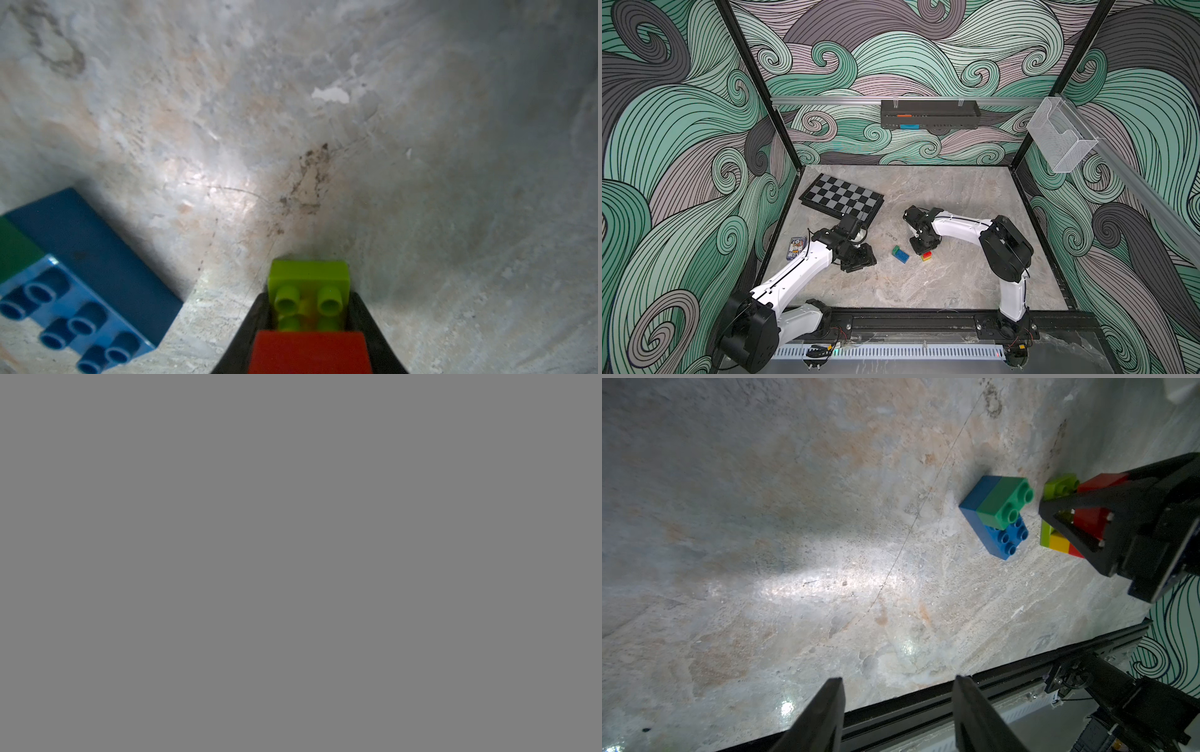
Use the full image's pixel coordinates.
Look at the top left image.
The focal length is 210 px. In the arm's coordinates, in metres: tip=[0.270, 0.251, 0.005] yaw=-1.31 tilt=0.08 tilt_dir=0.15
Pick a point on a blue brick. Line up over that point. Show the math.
Blue brick: at (81, 291)
Going straight down, the gripper lands at: (303, 305)
Offset right in the picture ~ -0.075 m
Offset up in the picture ~ 0.024 m
Picture right, in the arm's axes = (cos(yaw), sin(yaw)) = (cos(-1.31), sin(-1.31)) = (0.258, -0.966)
Picture up, in the arm's axes = (-sin(yaw), cos(yaw)) = (0.966, 0.258)
Move = offset right * picture right + offset up * picture up = -0.075 * (0.258, -0.966) + 0.024 * (0.966, 0.258) = (0.004, 0.079) m
Target = tip + move = (0.270, 0.251) + (0.004, 0.079) = (0.274, 0.330) m
Length of the move = sqrt(0.004**2 + 0.079**2) = 0.079 m
Lined up before moving (within 0.02 m)? 0.079 >= 0.02, so no
